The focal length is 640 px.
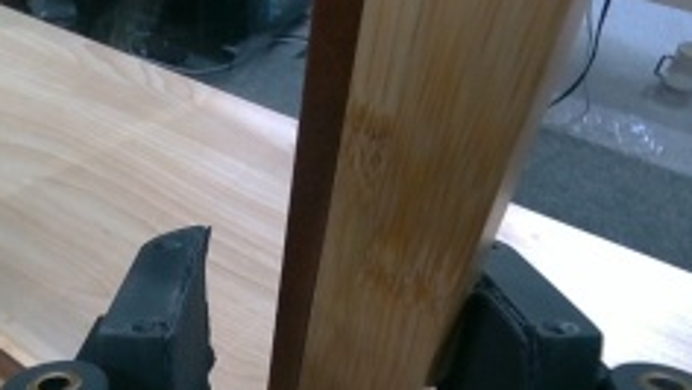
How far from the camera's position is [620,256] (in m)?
0.377

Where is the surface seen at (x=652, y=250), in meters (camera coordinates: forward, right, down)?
(1.350, 0.607, 0.115)

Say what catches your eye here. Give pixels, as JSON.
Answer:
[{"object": "rail", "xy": [411, 183]}]

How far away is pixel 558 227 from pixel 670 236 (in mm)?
1130

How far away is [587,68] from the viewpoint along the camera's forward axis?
1783 millimetres

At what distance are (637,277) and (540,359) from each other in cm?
32.5

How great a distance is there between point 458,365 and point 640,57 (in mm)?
2040

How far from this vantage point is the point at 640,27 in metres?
2.051

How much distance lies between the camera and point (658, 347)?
0.331 m

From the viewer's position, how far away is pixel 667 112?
1.724 m

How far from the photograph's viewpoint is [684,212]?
1.445 m

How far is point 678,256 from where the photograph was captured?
1.343 metres

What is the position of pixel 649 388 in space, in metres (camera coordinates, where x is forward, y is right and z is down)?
(0.071, 0.032, 0.021)

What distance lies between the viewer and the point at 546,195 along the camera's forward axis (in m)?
1.448
